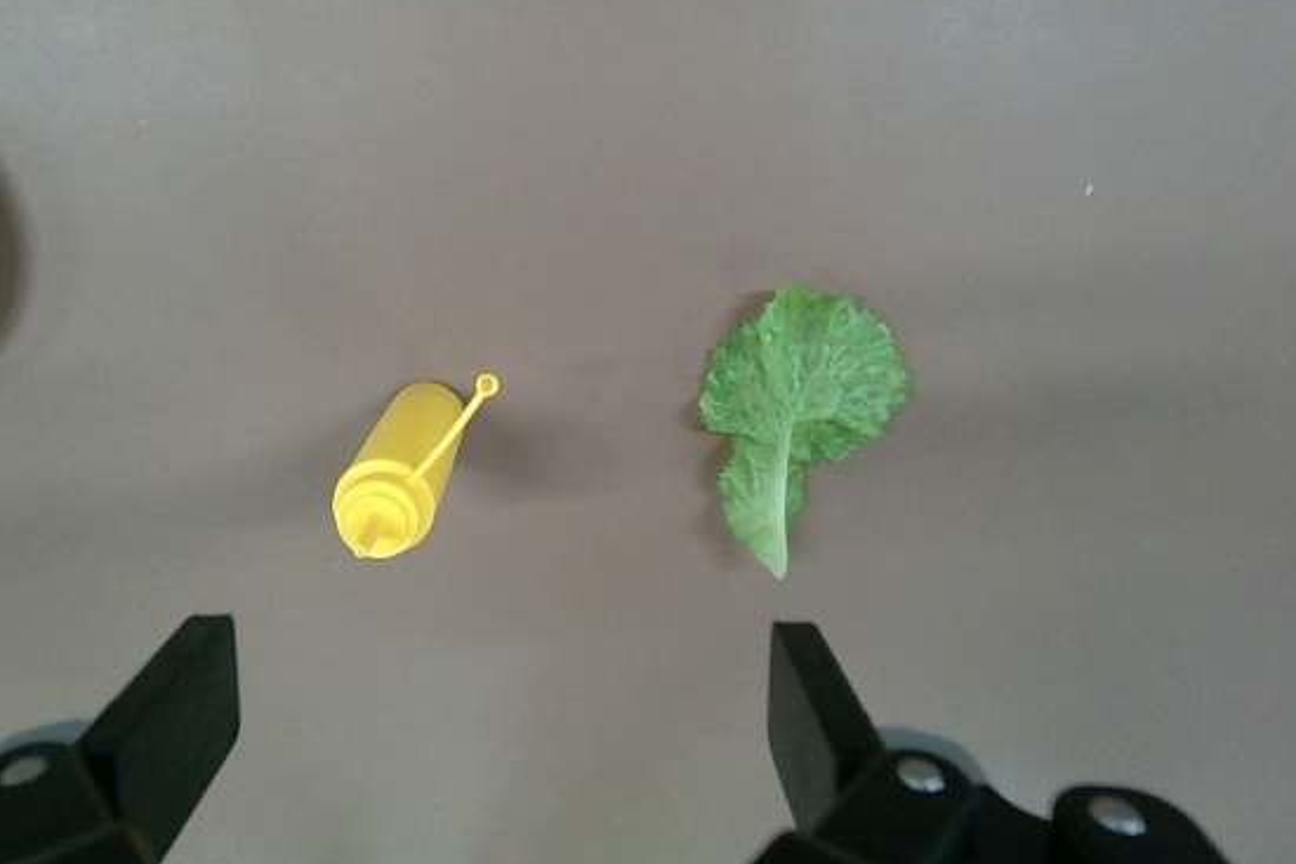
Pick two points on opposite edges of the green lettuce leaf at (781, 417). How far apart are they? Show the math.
True size ~ 14.1 cm
Edge pixels: (724, 498), (860, 306)
Size in the image = sqrt((860 - 724)**2 + (498 - 306)**2) = 235 px
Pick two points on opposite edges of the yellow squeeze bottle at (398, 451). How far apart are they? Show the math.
True size ~ 4.5 cm
Edge pixels: (368, 437), (448, 476)
Size in the image = sqrt((448 - 368)**2 + (476 - 437)**2) = 89 px
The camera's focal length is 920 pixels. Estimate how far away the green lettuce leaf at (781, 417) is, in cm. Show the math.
Depth = focal length * true size / size in the image = 920 * 14.1 / 235 = 55.2 cm
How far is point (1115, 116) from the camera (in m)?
0.530
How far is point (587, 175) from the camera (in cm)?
53.3
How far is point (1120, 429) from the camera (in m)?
0.570
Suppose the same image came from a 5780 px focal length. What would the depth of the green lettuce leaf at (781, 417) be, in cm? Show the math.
Depth = focal length * true size / size in the image = 5780 * 14.1 / 235 = 346.8 cm
